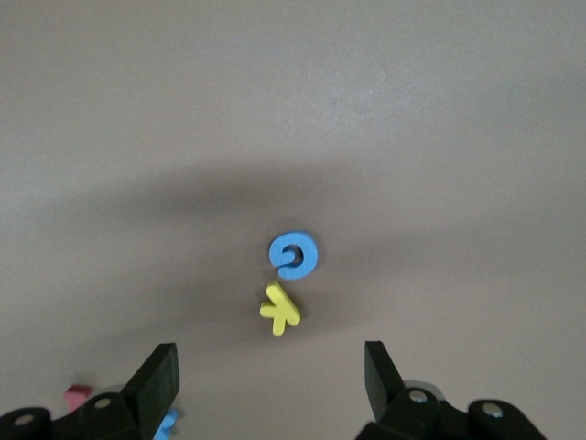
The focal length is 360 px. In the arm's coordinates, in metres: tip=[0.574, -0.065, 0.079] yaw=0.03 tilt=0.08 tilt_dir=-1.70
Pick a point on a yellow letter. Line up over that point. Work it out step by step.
Yellow letter: pixel (279, 309)
Spot straight below the gripper: (279, 289)
Error right in the image ~ 0.001 m
Error up in the image ~ -0.014 m
Image right, in the arm's axes = (cos(yaw), sin(yaw)) = (cos(0.03), sin(0.03)) = (1.000, 0.030)
Image up, in the arm's axes = (-sin(yaw), cos(yaw)) = (-0.030, 1.000)
Move = error right * image right + error up * image up = 0.001 * (1.000, 0.030) + (-0.014) * (-0.030, 1.000) = (0.001, -0.014) m
New position = tip + move = (0.574, -0.065) + (0.001, -0.014) = (0.575, -0.079) m
Distance to move = sqrt(0.001**2 + (-0.014)**2) = 0.014 m
Lined up already (within 0.02 m)? 0.014 < 0.02, so yes
